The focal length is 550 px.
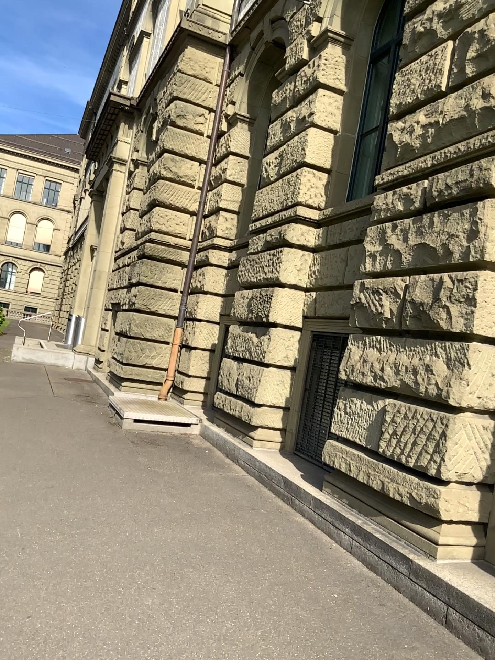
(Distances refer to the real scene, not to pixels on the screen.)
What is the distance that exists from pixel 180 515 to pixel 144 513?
0.30 meters

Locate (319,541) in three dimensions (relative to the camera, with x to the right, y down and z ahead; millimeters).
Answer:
(598, 1788, 4496)

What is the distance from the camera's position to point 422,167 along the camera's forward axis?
15.3 feet

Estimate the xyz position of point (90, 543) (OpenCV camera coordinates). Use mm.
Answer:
(-1068, 1511, 3754)

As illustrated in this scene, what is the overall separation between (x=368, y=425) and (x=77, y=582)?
8.37 ft

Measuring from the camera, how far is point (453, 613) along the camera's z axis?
331cm

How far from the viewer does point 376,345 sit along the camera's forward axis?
4.70 m

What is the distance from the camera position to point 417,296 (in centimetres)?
430

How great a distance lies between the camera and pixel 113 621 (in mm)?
2850

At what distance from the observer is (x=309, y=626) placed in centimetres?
312

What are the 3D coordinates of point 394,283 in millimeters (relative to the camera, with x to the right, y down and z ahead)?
(1239, -329, 4605)

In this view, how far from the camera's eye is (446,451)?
151 inches

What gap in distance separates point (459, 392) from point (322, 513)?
5.80ft

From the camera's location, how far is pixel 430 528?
389 cm

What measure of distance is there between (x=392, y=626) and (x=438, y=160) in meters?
3.43

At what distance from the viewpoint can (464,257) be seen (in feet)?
13.0
